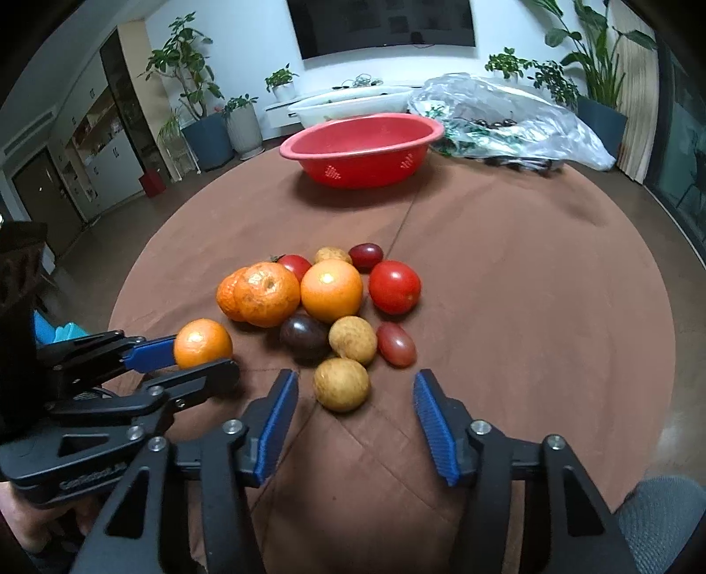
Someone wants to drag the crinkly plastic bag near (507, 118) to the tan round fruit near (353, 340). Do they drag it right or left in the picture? left
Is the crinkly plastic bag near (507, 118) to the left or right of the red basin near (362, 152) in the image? right
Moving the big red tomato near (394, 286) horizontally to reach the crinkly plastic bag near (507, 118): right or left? right
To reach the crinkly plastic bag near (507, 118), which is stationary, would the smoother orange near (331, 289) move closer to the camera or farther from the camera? farther
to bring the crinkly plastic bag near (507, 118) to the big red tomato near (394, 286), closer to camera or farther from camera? closer
